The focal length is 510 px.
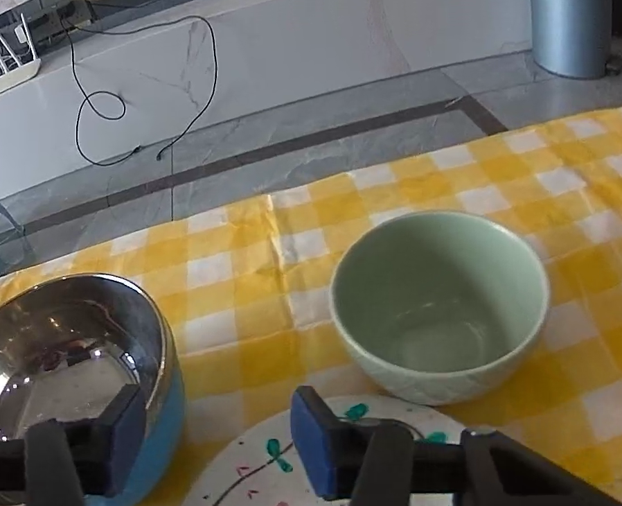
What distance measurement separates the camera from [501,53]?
1.38 meters

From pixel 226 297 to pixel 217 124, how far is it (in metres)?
1.11

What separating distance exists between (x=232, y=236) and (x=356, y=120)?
0.95 meters

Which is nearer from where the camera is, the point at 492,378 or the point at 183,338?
the point at 492,378

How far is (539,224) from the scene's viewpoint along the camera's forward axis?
0.30 metres

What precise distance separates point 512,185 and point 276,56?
3.453ft

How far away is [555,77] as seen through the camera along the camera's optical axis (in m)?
1.25

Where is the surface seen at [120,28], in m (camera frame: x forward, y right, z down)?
(1.245, -0.490, -0.614)

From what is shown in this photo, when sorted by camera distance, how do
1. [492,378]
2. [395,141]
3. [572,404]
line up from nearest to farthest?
[492,378], [572,404], [395,141]

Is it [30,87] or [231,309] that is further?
[30,87]

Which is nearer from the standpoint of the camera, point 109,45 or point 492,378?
point 492,378

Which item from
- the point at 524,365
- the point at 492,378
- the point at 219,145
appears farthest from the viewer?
the point at 219,145

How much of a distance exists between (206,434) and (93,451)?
166 mm

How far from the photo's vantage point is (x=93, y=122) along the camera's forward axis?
124.6 centimetres

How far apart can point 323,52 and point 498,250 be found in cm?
116.5

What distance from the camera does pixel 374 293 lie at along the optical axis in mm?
244

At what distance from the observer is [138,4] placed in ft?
4.36

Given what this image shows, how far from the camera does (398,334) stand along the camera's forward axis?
0.25 m

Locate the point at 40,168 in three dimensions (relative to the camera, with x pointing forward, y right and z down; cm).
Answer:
(128.2, -73.6, -24.1)

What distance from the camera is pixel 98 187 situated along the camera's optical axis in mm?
1228

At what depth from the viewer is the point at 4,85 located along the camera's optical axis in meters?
1.16

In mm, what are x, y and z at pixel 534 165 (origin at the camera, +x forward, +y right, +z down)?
(347, 163, -63)

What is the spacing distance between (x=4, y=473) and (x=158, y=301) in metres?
0.25
